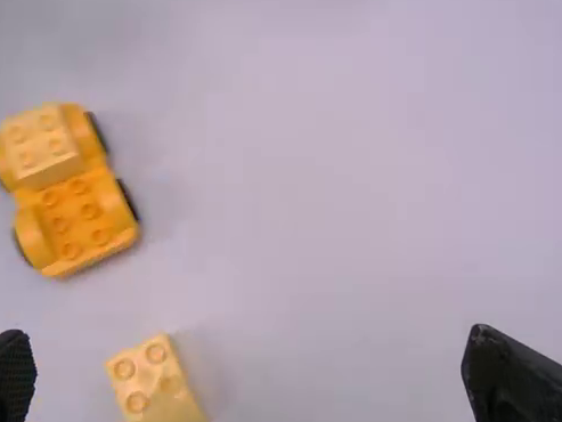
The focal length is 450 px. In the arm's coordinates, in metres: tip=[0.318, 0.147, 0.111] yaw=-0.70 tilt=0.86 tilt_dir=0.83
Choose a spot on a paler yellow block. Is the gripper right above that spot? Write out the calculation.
Paler yellow block: pixel (155, 397)
Going straight down, the gripper lands at: (234, 370)
Error right in the image ≈ -0.037 m
Error up in the image ≈ -0.012 m
Image right, in the arm's axes = (cos(yaw), sin(yaw)) = (cos(-0.70), sin(-0.70)) = (0.765, -0.644)
Image up, in the arm's axes = (-sin(yaw), cos(yaw)) = (0.644, 0.765)
Move = error right · image right + error up · image up = -0.037 · (0.765, -0.644) + (-0.012) · (0.644, 0.765) = (-0.036, 0.015) m
Goal = tip + move = (0.318, 0.147) + (-0.036, 0.015) = (0.282, 0.162) m
Length of the move = √((-0.036)² + 0.015²) = 0.039 m
Lined up (within 0.02 m)? 0.039 ≥ 0.02, so no
